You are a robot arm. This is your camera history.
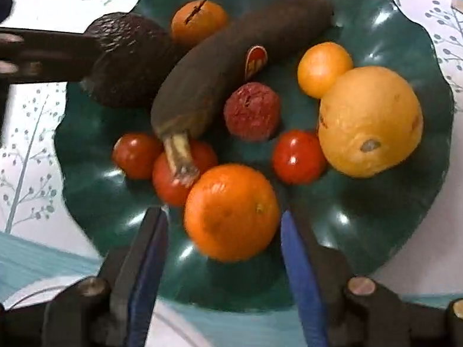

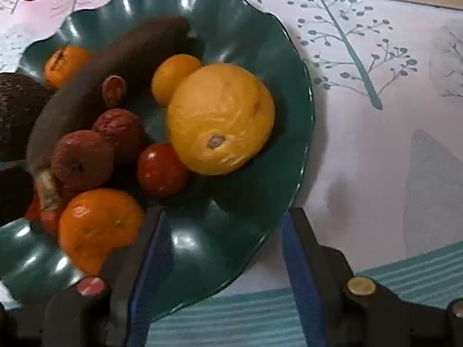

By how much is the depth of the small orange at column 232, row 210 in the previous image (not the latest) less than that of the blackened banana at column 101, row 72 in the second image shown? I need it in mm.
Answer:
60 millimeters
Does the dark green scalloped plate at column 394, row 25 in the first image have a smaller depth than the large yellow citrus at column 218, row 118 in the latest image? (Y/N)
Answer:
N
